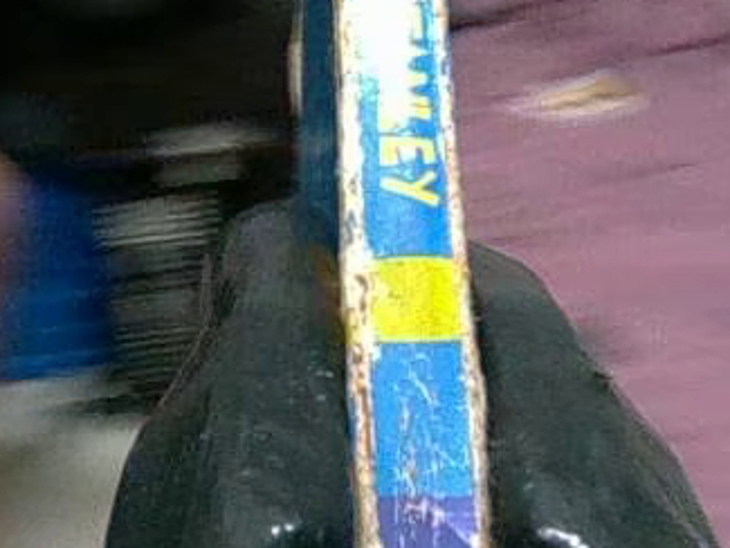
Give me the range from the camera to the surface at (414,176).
about 2.6 inches
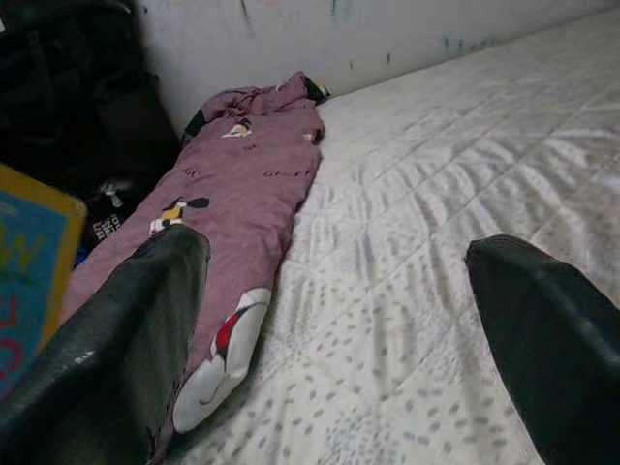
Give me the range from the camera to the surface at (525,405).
about 3.1 inches
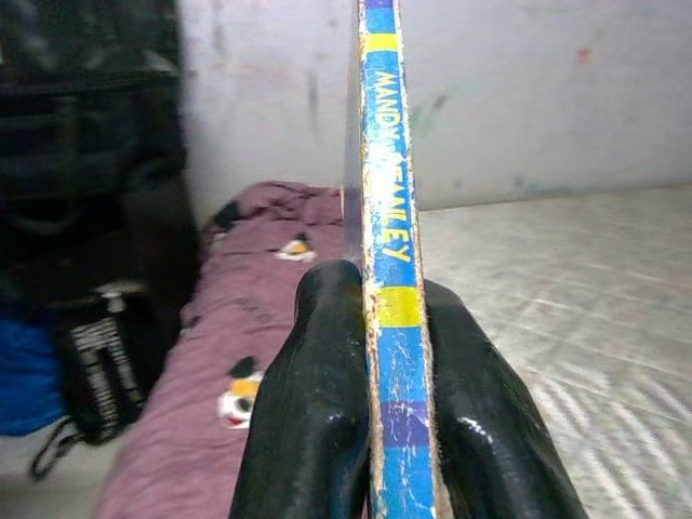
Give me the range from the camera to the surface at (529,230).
about 42.4 inches
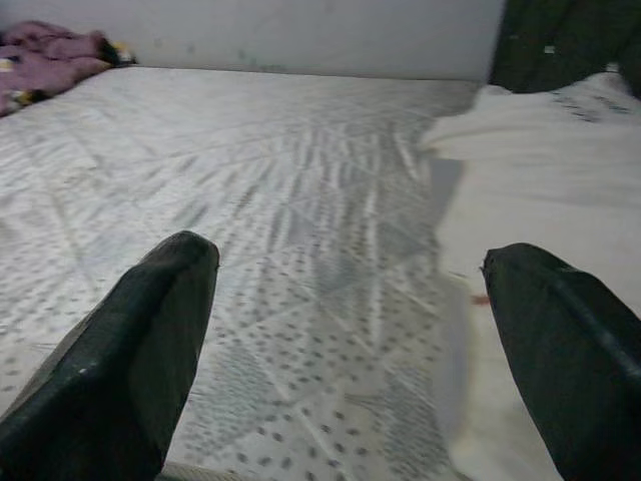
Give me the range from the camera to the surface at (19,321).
about 16.2 inches
